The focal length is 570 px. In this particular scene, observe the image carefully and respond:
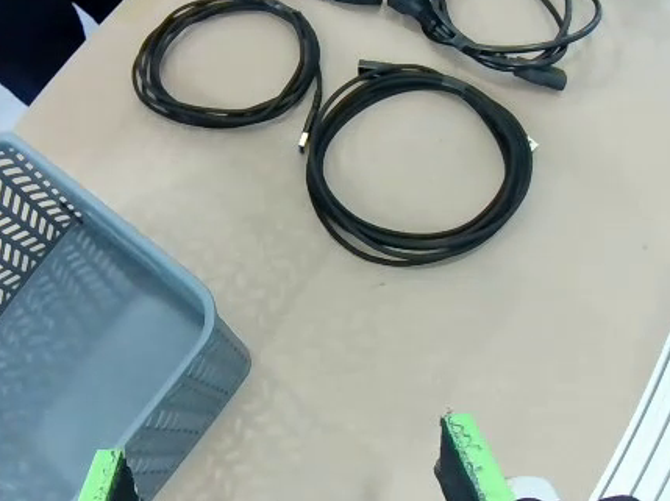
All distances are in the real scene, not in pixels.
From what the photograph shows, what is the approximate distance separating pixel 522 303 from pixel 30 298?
394mm

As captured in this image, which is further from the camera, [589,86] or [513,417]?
[589,86]

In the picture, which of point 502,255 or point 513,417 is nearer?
point 513,417

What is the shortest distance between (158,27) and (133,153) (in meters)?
0.135

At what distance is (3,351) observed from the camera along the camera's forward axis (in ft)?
1.369

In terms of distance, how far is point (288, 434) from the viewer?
14.74 inches

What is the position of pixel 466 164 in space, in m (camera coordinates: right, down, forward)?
(0.102, -0.067, 0.429)

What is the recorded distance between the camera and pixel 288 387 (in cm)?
38.6

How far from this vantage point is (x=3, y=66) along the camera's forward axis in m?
0.785

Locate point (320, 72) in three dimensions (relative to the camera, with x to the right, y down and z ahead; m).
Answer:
(-0.010, -0.154, 0.473)

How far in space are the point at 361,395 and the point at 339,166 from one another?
17.7 centimetres

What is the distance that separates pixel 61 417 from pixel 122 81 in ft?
1.025

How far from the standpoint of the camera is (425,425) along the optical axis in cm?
36.8

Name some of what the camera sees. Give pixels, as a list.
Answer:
- cables [420,163]

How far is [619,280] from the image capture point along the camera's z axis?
1.265 feet

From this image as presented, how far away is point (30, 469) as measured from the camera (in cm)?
38.0

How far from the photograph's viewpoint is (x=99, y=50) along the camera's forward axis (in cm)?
51.7

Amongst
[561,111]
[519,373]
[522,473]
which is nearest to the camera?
[522,473]
